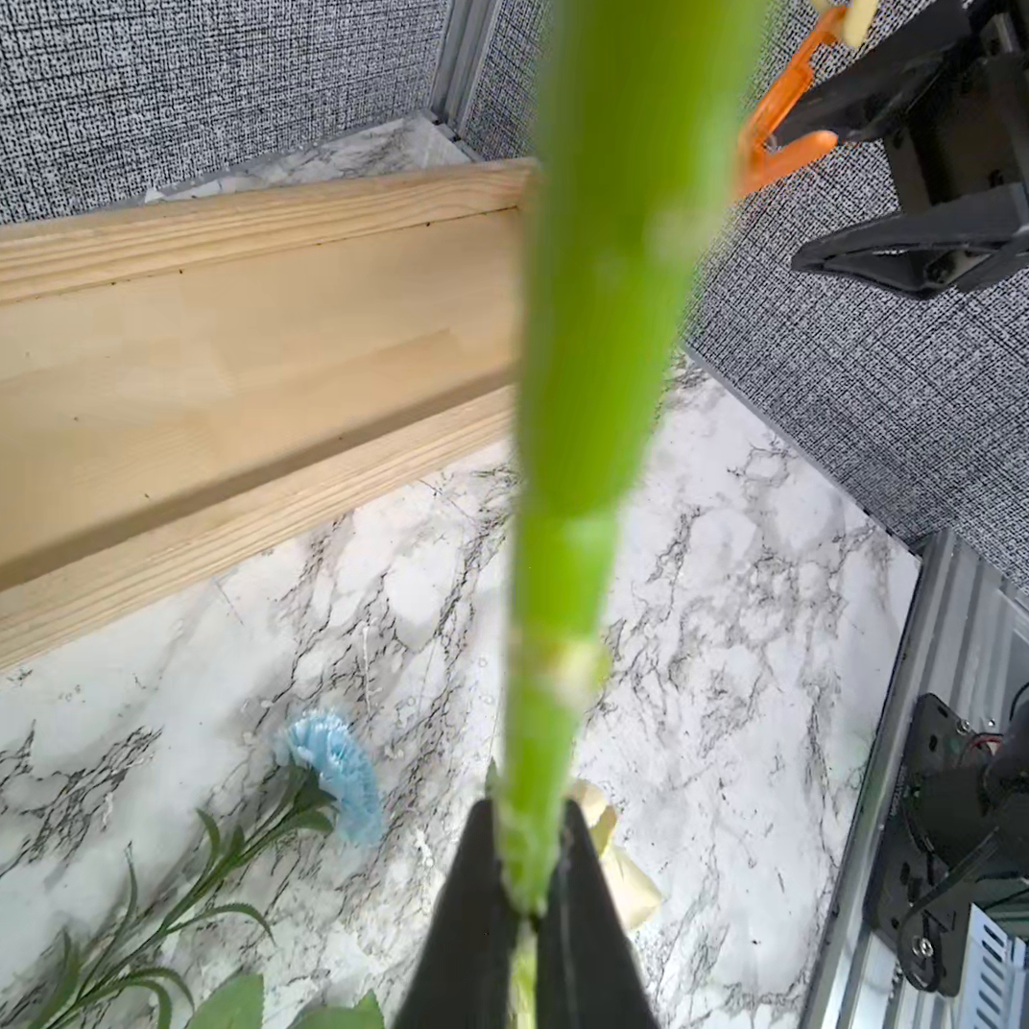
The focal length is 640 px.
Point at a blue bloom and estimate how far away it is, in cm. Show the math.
Position in the image: (316, 743)
Endpoints: (295, 719), (382, 828)
Span in the image = √((382 - 295)² + (828 - 719)²) = 139 px
Real span ≈ 6.5 cm
Distance = focal length · real span / span in the image = 640 · 6.5 / 139 = 29.9 cm
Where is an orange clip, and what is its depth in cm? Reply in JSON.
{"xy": [822, 147], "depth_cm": 27.8}
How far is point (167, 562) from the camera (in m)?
0.34
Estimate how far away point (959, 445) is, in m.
0.62
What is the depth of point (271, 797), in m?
0.34
